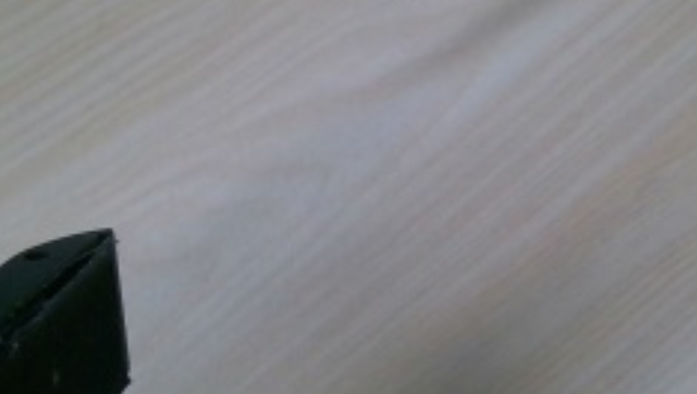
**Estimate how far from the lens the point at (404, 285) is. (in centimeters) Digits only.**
16.7

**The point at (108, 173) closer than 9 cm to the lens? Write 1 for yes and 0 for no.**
0

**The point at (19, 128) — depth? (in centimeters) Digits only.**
19.8

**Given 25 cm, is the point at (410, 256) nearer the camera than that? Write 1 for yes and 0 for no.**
1

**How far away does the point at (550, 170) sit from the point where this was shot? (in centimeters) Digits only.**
17.2

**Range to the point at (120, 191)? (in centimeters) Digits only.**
18.7

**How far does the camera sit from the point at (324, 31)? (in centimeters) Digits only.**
19.4

